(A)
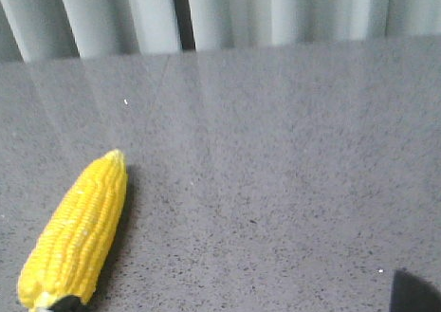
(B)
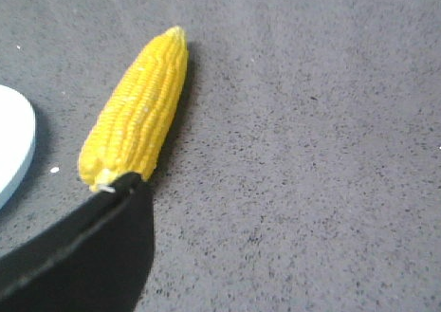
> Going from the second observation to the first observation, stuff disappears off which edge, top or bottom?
bottom
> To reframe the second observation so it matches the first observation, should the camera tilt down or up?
up
